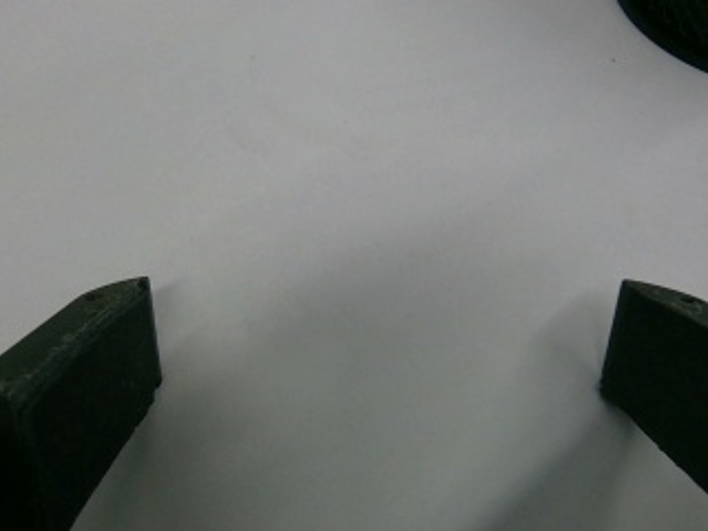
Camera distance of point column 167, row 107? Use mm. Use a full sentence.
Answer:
In camera coordinates, point column 167, row 107 has a depth of 133 mm.
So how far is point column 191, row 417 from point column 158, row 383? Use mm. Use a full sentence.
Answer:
Point column 158, row 383 lies at a distance from point column 191, row 417 of about 9 mm.
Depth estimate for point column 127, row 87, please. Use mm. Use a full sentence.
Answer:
In this image, the depth of point column 127, row 87 is roughly 136 mm.
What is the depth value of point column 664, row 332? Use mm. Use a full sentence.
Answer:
The estimated depth of point column 664, row 332 from the camera is 76 mm.
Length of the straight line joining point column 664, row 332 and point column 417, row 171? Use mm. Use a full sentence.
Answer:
The estimated distance from point column 417, row 171 to point column 664, row 332 is 68 mm.
